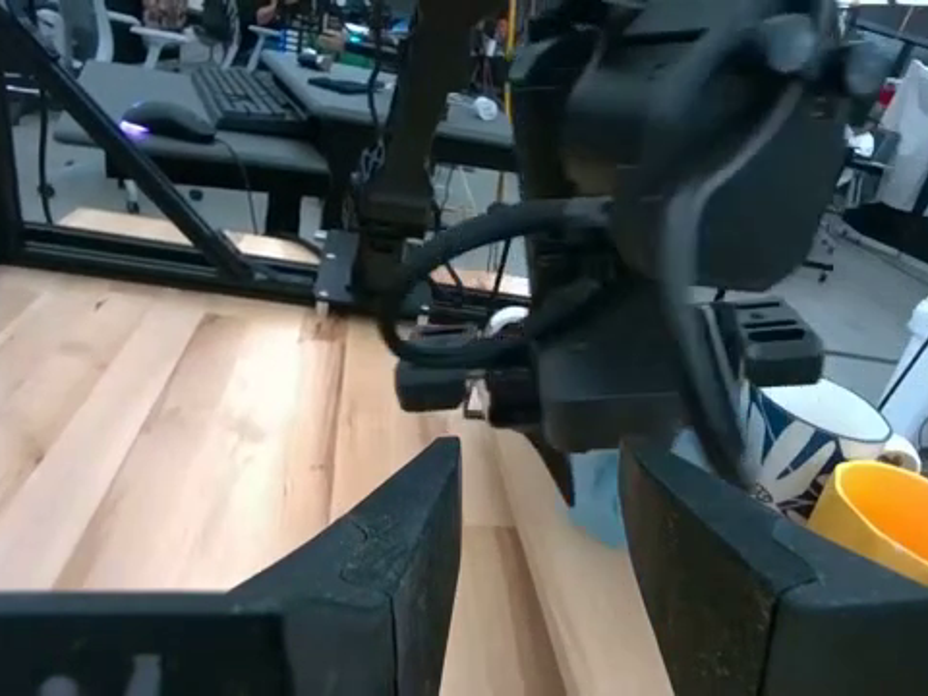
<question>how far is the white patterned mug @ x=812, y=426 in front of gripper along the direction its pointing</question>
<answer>224 mm.</answer>
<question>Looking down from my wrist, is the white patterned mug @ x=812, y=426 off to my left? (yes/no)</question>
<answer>No.</answer>
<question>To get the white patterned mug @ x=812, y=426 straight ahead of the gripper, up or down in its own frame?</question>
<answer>Down.</answer>
